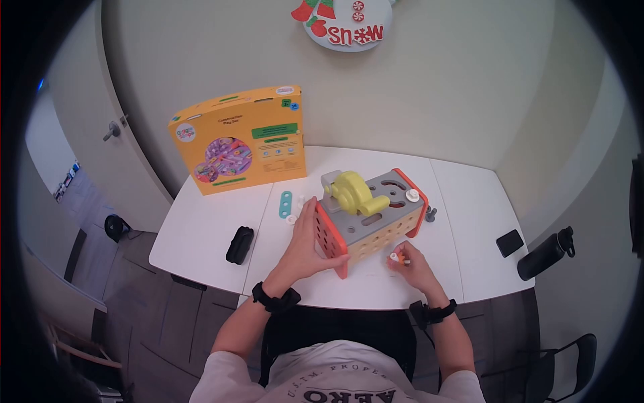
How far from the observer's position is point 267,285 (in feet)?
1.192

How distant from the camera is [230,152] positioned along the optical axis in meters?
0.558

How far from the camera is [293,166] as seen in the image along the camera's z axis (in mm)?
660

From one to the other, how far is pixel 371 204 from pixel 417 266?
9.52 inches

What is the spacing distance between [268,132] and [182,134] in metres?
0.266

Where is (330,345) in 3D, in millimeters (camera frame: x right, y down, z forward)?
(-3, 363, 448)

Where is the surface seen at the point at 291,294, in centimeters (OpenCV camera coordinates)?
(-8.7, 19.2, 41.2)

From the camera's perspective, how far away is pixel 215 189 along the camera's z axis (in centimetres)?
64.6

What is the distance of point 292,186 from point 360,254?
35.7 cm

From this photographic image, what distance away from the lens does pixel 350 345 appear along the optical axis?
1.496 feet

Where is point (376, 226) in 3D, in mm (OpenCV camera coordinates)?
(93, 43, 424)

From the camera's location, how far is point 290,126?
0.541 meters

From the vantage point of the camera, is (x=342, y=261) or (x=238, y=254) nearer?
(x=342, y=261)

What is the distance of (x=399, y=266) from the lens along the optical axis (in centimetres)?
45.7

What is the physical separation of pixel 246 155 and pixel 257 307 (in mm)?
438

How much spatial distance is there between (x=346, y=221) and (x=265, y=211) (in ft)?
1.031

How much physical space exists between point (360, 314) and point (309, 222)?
32.8 cm

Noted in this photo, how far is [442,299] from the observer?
361 mm

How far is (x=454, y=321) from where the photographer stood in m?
0.331
